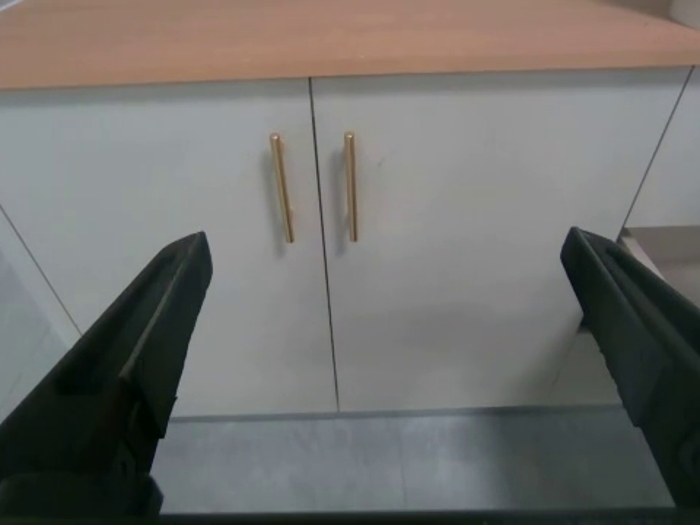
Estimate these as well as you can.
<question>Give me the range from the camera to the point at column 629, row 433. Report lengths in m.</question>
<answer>0.996 m.</answer>
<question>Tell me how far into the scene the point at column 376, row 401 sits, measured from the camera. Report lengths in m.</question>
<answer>0.933 m.</answer>
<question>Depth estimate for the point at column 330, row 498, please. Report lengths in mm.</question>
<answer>938 mm.</answer>
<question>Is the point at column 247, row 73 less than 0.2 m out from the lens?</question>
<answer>No.</answer>
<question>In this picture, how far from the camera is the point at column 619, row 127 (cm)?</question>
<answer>53.9 cm.</answer>
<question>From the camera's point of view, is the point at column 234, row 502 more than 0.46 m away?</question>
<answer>Yes.</answer>
